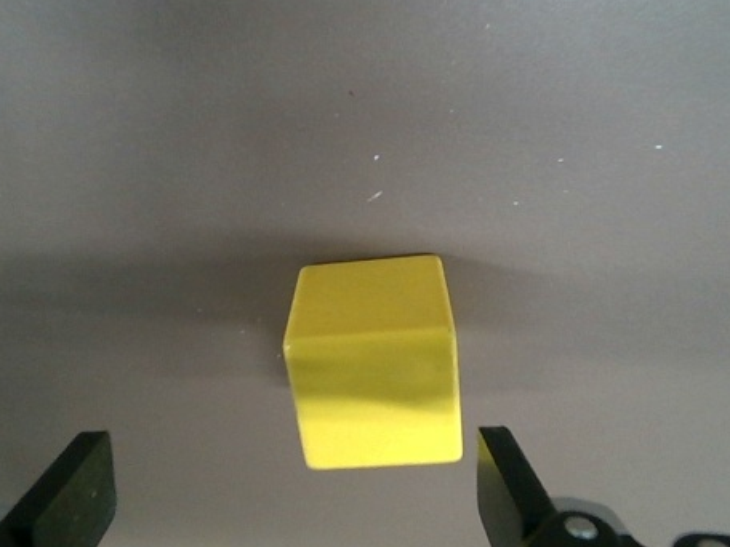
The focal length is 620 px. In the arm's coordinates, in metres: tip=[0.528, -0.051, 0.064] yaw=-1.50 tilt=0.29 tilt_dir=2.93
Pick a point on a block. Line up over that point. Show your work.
Block: pixel (370, 343)
Spot straight below the gripper: (304, 396)
Offset right in the picture ≈ 0.019 m
Offset up in the picture ≈ 0.019 m
Picture right, in the arm's axes = (cos(yaw), sin(yaw)) = (cos(-1.50), sin(-1.50)) = (0.071, -0.997)
Picture up, in the arm's axes = (-sin(yaw), cos(yaw)) = (0.997, 0.071)
Move = offset right × picture right + offset up × picture up = 0.019 × (0.071, -0.997) + 0.019 × (0.997, 0.071) = (0.020, -0.018) m
Goal = tip + move = (0.528, -0.051) + (0.020, -0.018) = (0.548, -0.069) m
Length of the move = √(0.020² + (-0.018)²) = 0.027 m
Already lined up (within 0.02 m)? 0.027 ≥ 0.02, so no
